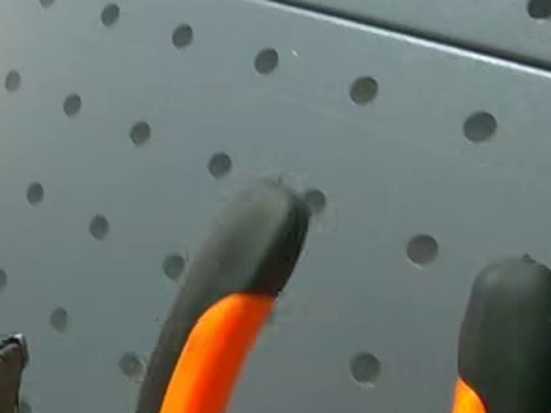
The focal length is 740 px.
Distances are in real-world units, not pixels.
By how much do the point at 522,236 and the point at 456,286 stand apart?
1.4 centimetres

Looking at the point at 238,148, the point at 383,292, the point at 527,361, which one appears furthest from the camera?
the point at 238,148

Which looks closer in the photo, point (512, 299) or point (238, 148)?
point (512, 299)

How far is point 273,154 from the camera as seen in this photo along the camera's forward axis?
0.506 feet

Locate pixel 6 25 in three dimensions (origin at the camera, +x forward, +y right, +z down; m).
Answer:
(0.200, -0.073, -0.049)

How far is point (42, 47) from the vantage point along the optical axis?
0.629ft

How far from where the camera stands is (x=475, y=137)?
0.452 feet

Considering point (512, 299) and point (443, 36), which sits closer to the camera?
point (512, 299)

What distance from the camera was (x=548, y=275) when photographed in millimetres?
98

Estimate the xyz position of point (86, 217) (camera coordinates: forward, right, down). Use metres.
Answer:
(0.171, -0.045, 0.003)

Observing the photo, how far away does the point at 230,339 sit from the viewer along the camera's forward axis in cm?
9.9

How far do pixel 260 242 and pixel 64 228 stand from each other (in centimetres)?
9.0

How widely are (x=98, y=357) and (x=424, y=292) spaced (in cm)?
7.4

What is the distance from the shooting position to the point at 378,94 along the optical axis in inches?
5.83

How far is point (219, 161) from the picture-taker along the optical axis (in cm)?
15.9

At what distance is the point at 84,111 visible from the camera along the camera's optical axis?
0.180m

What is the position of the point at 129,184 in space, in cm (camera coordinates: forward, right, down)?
(16.8, -3.4, -0.5)

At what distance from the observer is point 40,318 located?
0.170 meters

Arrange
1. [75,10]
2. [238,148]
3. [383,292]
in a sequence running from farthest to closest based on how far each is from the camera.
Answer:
[75,10]
[238,148]
[383,292]

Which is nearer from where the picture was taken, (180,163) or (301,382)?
(301,382)

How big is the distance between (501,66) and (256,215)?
0.064 metres

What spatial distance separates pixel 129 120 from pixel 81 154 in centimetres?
1.5

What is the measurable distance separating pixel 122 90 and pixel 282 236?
9.3 centimetres
